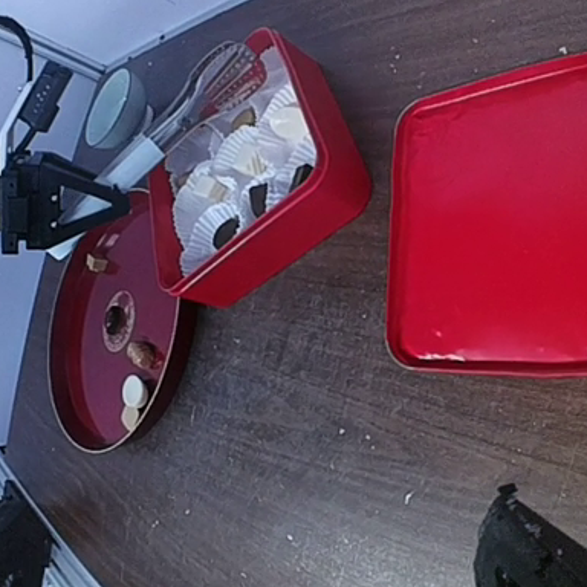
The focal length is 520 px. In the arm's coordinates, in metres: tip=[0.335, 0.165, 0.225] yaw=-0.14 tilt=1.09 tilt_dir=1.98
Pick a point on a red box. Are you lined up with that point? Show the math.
Red box: pixel (329, 201)
Spot straight below the gripper: (544, 480)
Offset right in the image ≈ -0.100 m
Offset up in the image ≈ 0.195 m
Image right, in the arm's axes = (cos(yaw), sin(yaw)) = (cos(-0.14), sin(-0.14)) = (0.990, -0.140)
Image up, in the arm's axes = (-sin(yaw), cos(yaw)) = (0.140, 0.990)
Move = offset right × image right + offset up × image up = -0.100 × (0.990, -0.140) + 0.195 × (0.140, 0.990) = (-0.072, 0.207) m
Target = tip + move = (0.335, 0.165) + (-0.072, 0.207) = (0.263, 0.372) m
Length of the move = √((-0.072)² + 0.207²) = 0.219 m
Lined up (within 0.02 m)? 0.219 ≥ 0.02, so no
